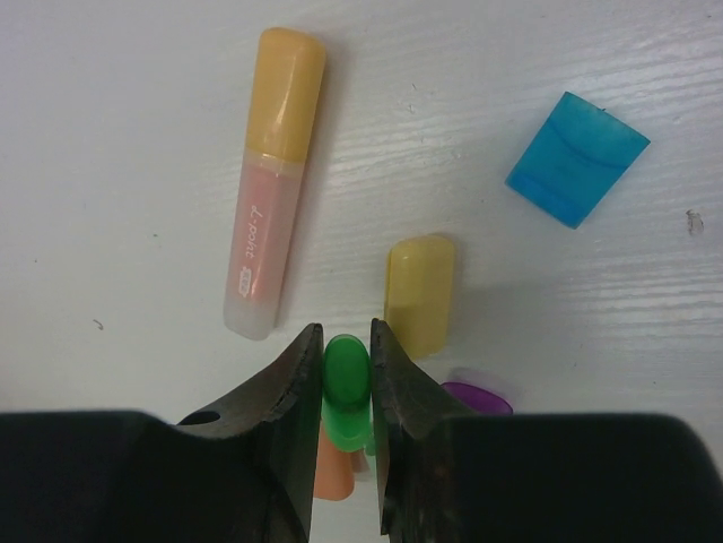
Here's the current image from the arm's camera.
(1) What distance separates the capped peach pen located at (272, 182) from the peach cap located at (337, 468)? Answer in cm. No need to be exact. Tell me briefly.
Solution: Around 11 centimeters.
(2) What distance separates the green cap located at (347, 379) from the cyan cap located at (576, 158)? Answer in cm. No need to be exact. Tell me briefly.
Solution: Around 9 centimeters.
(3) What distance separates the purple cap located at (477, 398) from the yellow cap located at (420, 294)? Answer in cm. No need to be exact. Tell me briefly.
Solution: Around 5 centimeters.
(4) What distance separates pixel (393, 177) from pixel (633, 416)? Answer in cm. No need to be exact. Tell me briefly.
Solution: Around 13 centimeters.
